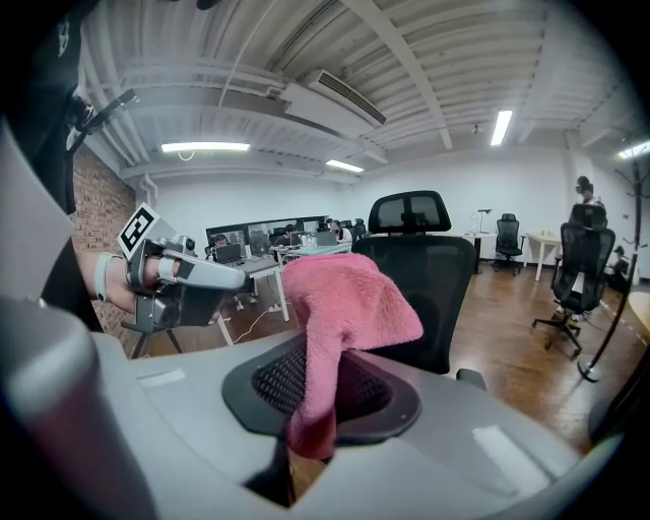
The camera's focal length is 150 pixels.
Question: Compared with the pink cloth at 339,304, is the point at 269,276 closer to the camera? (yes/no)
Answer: No

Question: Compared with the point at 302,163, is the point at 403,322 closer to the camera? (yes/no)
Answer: Yes

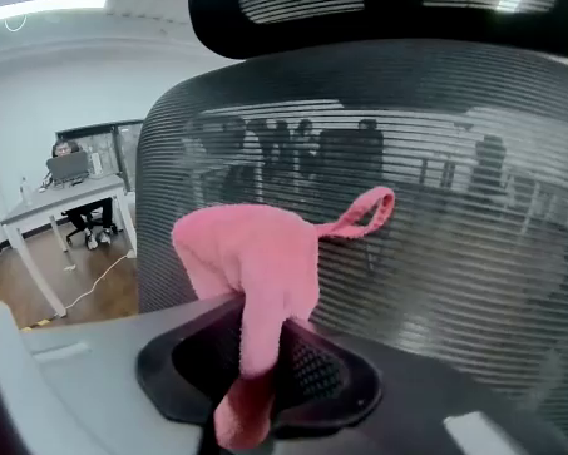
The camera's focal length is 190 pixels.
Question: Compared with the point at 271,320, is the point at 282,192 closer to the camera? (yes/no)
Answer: No

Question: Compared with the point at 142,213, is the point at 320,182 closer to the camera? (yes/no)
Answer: Yes

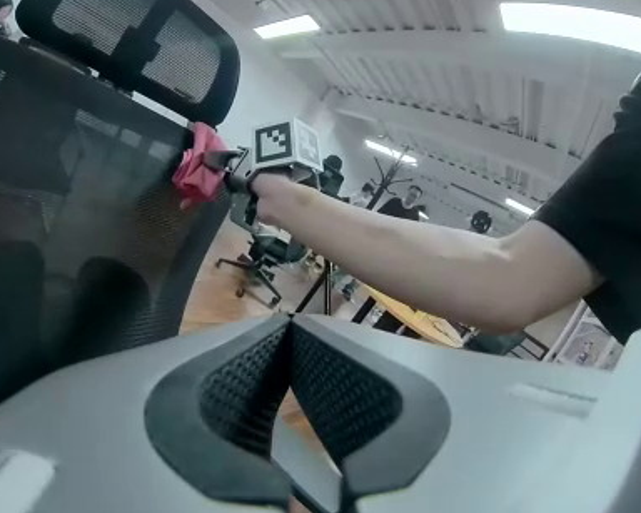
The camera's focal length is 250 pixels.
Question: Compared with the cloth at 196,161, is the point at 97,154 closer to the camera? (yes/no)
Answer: Yes

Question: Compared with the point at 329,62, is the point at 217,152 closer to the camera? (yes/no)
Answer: Yes

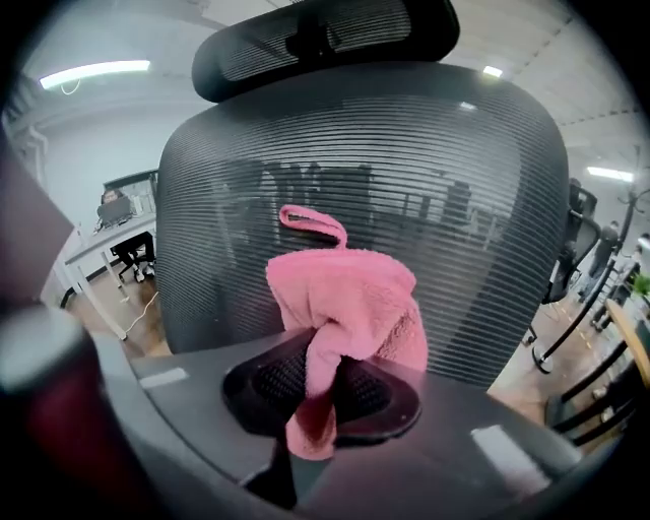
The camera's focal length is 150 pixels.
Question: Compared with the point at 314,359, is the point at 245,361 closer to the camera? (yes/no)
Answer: Yes

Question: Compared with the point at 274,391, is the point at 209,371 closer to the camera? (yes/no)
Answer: Yes

